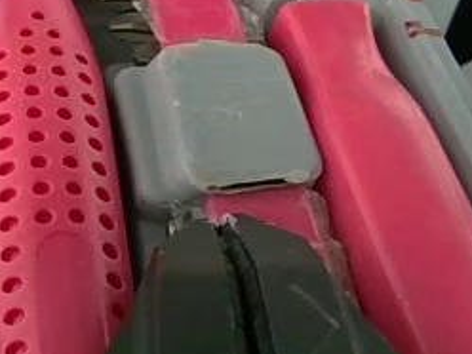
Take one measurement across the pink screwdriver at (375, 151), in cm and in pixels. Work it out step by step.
Real size: about 1.9 cm
Opposite edges: (318, 180), (428, 125)
Size in pixels = sqrt((428 - 318)^2 + (180 - 125)^2) = 123 px
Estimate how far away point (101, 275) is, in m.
0.095
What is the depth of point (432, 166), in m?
0.107
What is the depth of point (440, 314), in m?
0.092
